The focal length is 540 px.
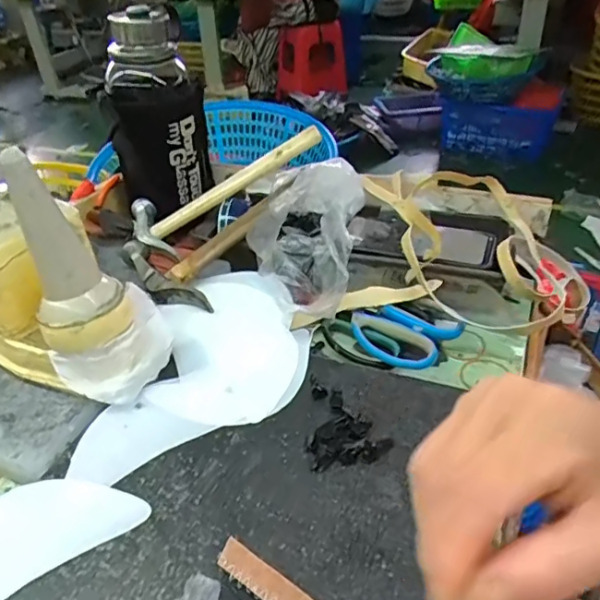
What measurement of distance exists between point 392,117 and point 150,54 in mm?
2252

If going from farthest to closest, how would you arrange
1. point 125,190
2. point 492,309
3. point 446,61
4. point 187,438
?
point 446,61 → point 125,190 → point 492,309 → point 187,438

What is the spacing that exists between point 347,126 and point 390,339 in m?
2.25

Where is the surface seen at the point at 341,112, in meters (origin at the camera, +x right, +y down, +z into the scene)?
(0.200, -0.913, 2.612)

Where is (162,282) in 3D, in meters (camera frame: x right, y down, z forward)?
(-0.137, -0.018, 0.536)

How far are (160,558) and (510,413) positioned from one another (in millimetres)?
256

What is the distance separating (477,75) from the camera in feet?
7.38

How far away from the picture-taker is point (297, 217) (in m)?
0.64

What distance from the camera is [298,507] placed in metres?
0.36

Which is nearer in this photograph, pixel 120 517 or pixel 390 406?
pixel 120 517

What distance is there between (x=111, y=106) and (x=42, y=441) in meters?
0.37

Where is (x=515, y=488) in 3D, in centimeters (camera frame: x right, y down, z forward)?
(6.5, 5.7, 16.1)

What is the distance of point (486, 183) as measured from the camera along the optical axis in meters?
0.62

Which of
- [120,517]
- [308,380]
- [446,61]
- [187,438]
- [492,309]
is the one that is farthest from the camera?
[446,61]

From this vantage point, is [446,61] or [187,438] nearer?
[187,438]

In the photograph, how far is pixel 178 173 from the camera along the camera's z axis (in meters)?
0.66

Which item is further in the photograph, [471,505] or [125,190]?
[125,190]

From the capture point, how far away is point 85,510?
1.194 ft

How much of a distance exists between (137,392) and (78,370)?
0.05 meters

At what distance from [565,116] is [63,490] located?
2675 millimetres

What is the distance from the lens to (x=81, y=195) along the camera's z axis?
0.68 metres

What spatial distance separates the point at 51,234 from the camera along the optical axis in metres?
0.40

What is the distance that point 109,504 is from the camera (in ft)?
1.20
